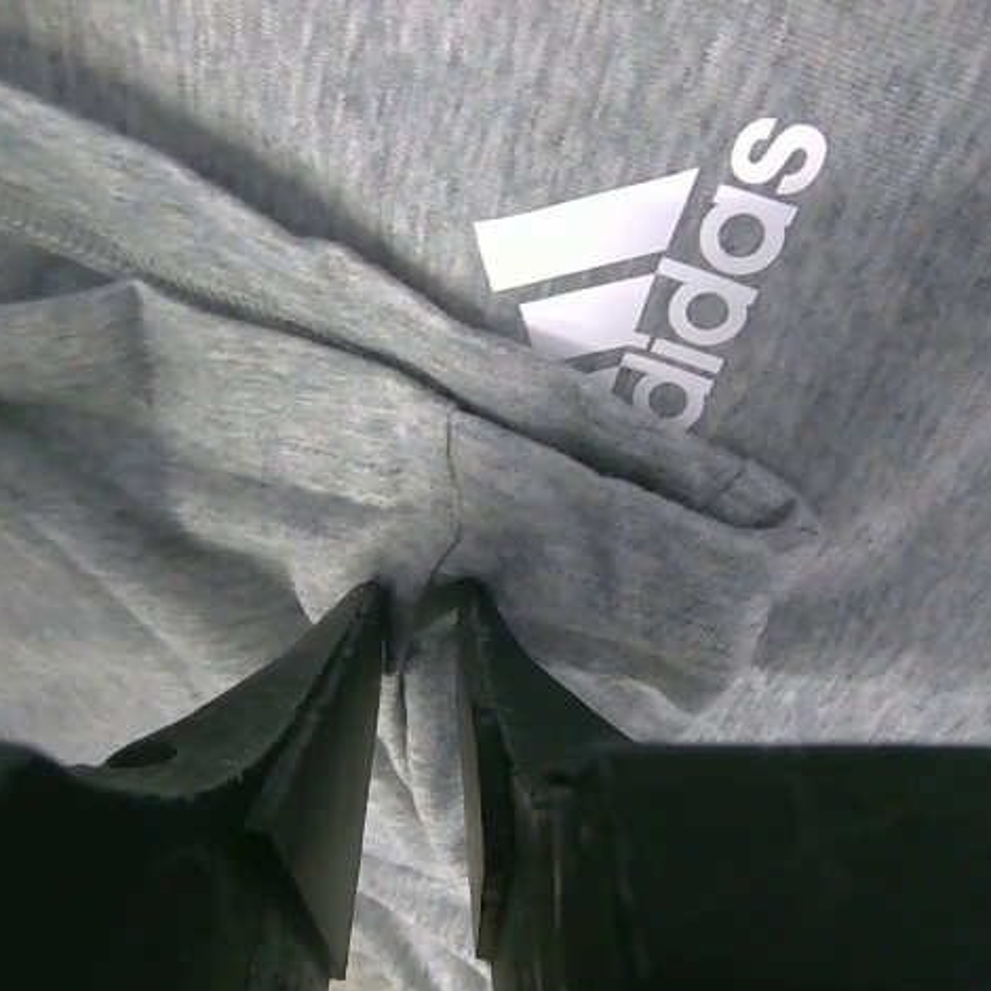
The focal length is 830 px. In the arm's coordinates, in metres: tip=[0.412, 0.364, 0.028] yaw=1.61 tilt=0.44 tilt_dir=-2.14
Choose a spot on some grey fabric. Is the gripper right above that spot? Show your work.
Grey fabric: pixel (169, 346)
Going straight down, the gripper lands at: (417, 604)
Offset right in the image ~ -0.040 m
Offset up in the image ~ 0.046 m
Image right, in the arm's axes = (cos(yaw), sin(yaw)) = (cos(1.61), sin(1.61)) = (-0.039, 0.999)
Image up, in the arm's axes = (-sin(yaw), cos(yaw)) = (-0.999, -0.039)
Move = offset right * image right + offset up * image up = -0.040 * (-0.039, 0.999) + 0.046 * (-0.999, -0.039) = (-0.044, -0.042) m
Goal = tip + move = (0.412, 0.364) + (-0.044, -0.042) = (0.368, 0.322) m
Distance to move = sqrt((-0.044)**2 + (-0.042)**2) = 0.061 m
Lined up (within 0.02 m)? 0.061 >= 0.02, so no
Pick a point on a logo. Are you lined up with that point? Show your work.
Logo: pixel (583, 327)
Going straight down, the gripper lands at: (417, 604)
Offset right in the image ~ 0.024 m
Offset up in the image ~ 0.056 m
Image right, in the arm's axes = (cos(yaw), sin(yaw)) = (cos(1.61), sin(1.61)) = (-0.039, 0.999)
Image up, in the arm's axes = (-sin(yaw), cos(yaw)) = (-0.999, -0.039)
Move = offset right * image right + offset up * image up = 0.024 * (-0.039, 0.999) + 0.056 * (-0.999, -0.039) = (-0.057, 0.022) m
Goal = tip + move = (0.412, 0.364) + (-0.057, 0.022) = (0.355, 0.386) m
Distance to move = sqrt((-0.057)**2 + 0.022**2) = 0.061 m
Lined up (within 0.02 m)? 0.061 >= 0.02, so no
